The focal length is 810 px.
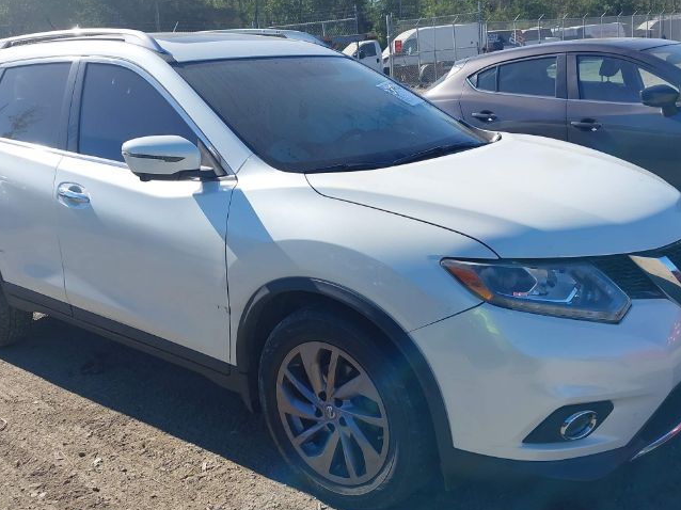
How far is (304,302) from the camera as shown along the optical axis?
3.21 metres

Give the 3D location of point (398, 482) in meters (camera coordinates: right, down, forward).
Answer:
(0.21, 0.84, 2.97)

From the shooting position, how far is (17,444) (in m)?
3.91

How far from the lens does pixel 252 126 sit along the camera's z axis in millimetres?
3558

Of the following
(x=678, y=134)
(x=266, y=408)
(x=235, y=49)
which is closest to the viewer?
(x=266, y=408)

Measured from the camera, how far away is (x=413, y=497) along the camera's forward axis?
3282 mm

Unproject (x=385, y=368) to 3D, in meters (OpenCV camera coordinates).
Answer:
(0.16, 0.40, 2.88)

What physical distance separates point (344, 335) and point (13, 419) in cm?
219

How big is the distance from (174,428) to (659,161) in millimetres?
4841

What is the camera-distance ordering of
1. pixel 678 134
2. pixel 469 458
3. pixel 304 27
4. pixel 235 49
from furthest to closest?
pixel 304 27 > pixel 678 134 > pixel 235 49 > pixel 469 458

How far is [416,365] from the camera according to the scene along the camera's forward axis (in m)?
2.79

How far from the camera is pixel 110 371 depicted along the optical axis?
15.6ft

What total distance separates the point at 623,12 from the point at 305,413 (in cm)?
7167

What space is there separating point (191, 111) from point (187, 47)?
0.57 meters

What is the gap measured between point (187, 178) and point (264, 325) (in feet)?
2.39

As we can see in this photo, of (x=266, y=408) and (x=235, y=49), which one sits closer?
(x=266, y=408)

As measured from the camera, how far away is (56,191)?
4050 mm

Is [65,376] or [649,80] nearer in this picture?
[65,376]

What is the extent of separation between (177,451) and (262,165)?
1429 millimetres

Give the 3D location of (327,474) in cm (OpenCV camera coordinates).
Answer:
(-5, 88, 325)

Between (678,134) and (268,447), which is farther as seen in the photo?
(678,134)

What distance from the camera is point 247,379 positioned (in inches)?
135

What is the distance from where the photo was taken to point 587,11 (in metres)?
67.5
